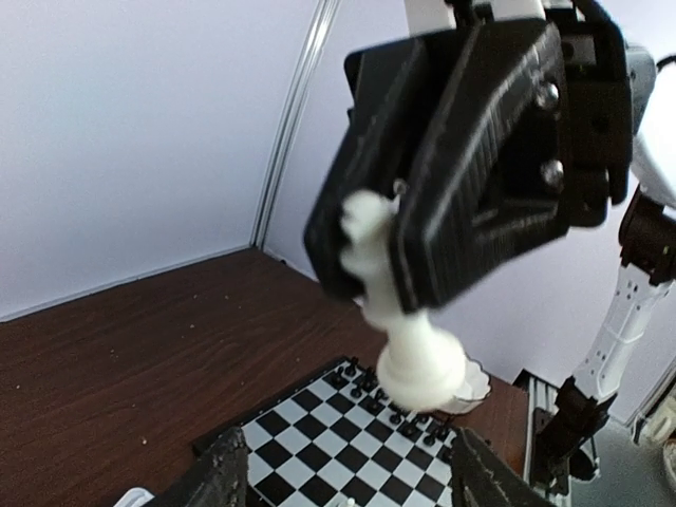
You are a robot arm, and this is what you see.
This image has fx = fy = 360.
The actual distance between the point at (83, 351) and the point at (430, 348) is close to 49.3 centimeters.
The actual distance between the point at (492, 258) and the point at (72, 59) is close to 54.8 centimeters.
The actual distance between the point at (590, 351) and the point at (76, 280) is close to 78.6 centimeters.
Of the point at (492, 258) and the point at (590, 351), the camera is farther from the point at (590, 351).
The depth at the point at (83, 351) is 37.6 centimeters.
Between the point at (430, 348) and the point at (76, 280), the object deeper in the scene is the point at (76, 280).
The z-distance from the camera to the point at (207, 289) is 61.5 centimeters.
Along the camera's viewing axis, the point at (72, 59) is 32.4 centimeters out.
